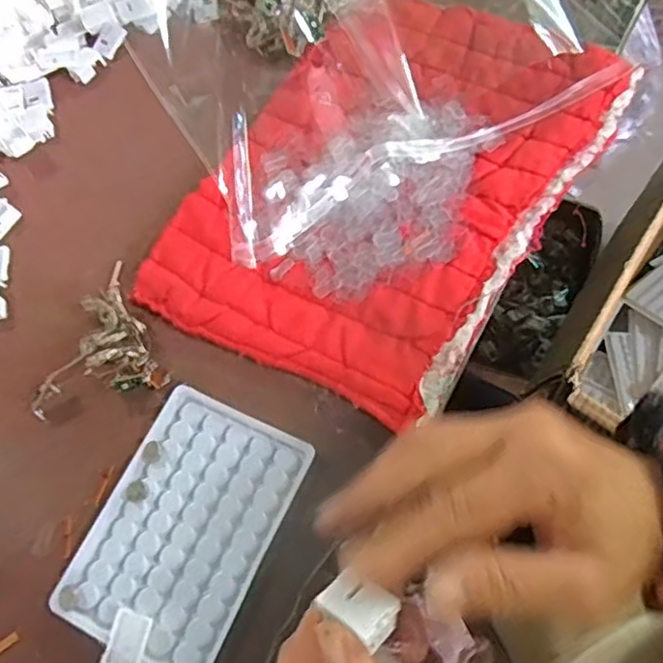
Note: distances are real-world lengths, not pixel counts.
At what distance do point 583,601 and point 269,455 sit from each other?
18.7 cm

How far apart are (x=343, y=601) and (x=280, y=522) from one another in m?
0.108

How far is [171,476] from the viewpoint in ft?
1.214

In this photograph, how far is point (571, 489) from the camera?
23.2 cm

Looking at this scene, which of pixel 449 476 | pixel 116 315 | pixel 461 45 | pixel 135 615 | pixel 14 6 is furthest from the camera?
pixel 14 6

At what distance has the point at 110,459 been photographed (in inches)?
15.11

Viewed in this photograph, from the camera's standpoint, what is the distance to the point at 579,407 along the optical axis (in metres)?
0.559

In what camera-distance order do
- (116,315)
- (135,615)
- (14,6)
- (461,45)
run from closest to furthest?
(135,615) → (116,315) → (461,45) → (14,6)

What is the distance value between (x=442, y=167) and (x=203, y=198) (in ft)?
0.532

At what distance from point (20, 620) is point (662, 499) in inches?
12.73

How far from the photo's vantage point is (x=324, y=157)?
1.388 ft

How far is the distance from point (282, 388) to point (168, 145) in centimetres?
21.2

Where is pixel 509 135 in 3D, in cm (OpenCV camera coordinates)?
(12.1, -13.3, 41.0)

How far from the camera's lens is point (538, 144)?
1.325 ft

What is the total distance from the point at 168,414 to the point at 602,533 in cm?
24.7

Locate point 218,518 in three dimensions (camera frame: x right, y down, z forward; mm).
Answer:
(-60, 100, 356)

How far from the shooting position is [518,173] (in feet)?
1.302

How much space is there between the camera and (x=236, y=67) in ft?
1.480

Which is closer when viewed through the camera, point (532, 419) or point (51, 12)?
point (532, 419)

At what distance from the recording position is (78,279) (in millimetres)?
438

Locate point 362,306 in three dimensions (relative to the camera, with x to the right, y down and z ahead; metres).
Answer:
(0.020, -0.015, 0.386)

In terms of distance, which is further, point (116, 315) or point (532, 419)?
point (116, 315)

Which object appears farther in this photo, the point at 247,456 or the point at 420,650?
the point at 247,456
